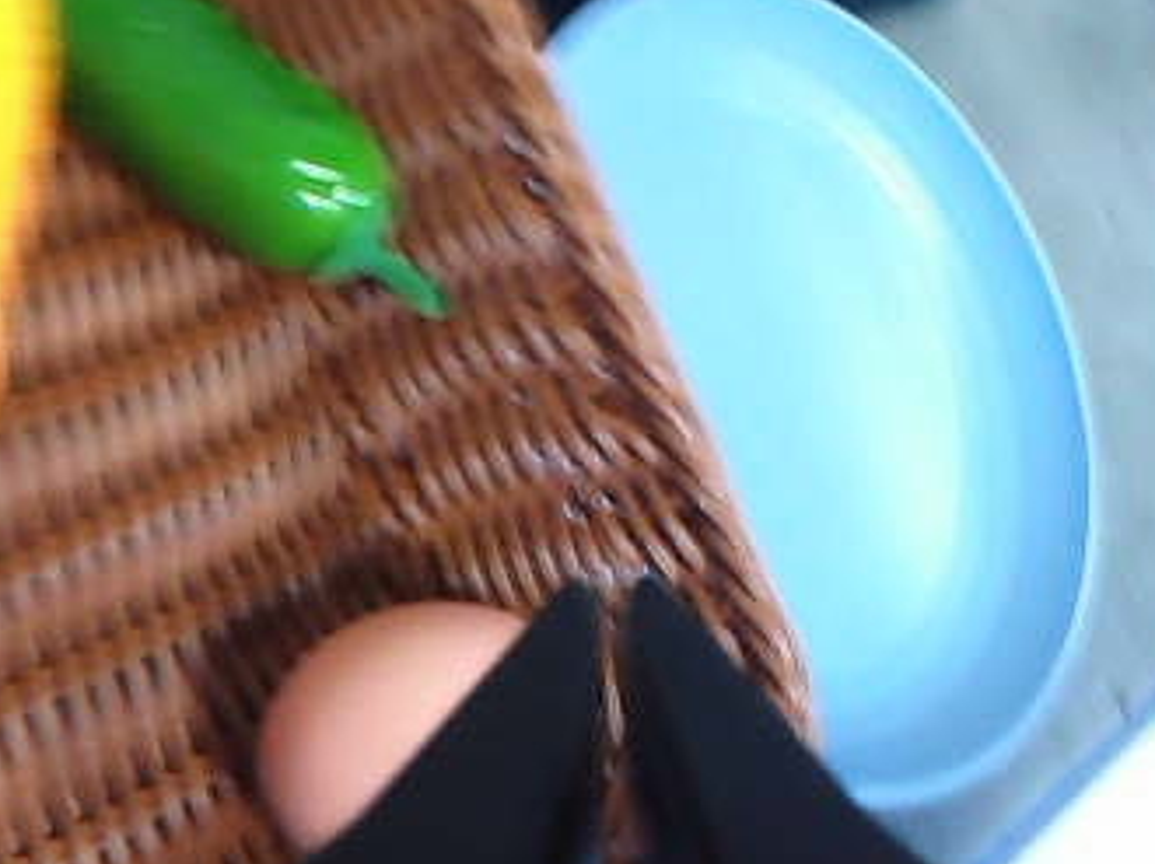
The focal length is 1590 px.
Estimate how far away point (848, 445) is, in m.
0.41
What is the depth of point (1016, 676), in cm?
40.1
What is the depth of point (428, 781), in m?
0.09
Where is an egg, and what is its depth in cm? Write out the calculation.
Position in the image: (358, 708)
Endpoints: (270, 807), (450, 602)
Apparent size = √((450 − 270)² + (807 − 602)²) = 273 px
Physical size ≈ 4.3 cm
Distance = focal length × physical size ÷ apparent size = 1590 × 4.3 ÷ 273 = 25.0 cm
